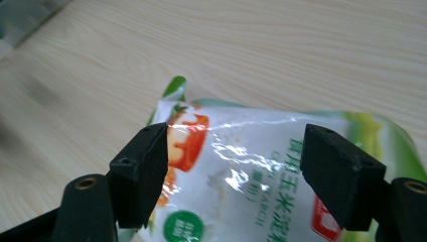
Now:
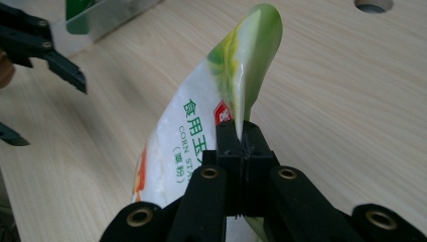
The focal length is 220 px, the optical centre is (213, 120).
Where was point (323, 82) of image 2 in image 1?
[248, 26]
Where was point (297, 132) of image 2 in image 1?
[230, 77]
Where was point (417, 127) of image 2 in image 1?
[336, 44]
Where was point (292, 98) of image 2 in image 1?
[221, 48]
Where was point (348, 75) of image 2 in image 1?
[270, 14]
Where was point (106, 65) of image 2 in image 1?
[32, 66]
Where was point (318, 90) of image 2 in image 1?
[245, 35]
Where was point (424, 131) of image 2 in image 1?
[342, 45]
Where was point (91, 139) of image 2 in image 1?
[26, 141]
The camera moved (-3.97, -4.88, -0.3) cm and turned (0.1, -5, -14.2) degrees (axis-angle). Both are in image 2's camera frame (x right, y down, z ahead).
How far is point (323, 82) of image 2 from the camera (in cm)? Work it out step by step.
Match in image 1: (248, 26)
Lens distortion: small
With the camera's turn undone = (248, 26) rotated by (-0.1, 5, 14.2) degrees = (290, 38)
Shift in y = 38 − 82 = -44 px
Pixels from centre = 38 − 120 = -82 px
Depth = (focal length × move down − pixels from centre × move ahead) / shift = (220 × (-4.88) − (-82) × (-0.3)) / (-44) = (-1073.6 − 24.6) / (-44) = -1098.2 / (-44) = 25.0 cm
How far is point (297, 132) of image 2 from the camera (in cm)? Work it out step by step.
Match in image 1: (230, 77)
Lens distortion: small
With the camera's turn undone = (230, 77) rotated by (-0.1, 5, 14.2) degrees = (259, 85)
Shift in y = 85 − 132 = -47 px
Pixels from centre = 85 − 120 = -35 px
Depth = (focal length × move down − pixels from centre × move ahead) / shift = (220 × (-4.88) − (-35) × (-0.3)) / (-47) = (-1073.6 − 10.5) / (-47) = -1084.1 / (-47) = 23.1 cm
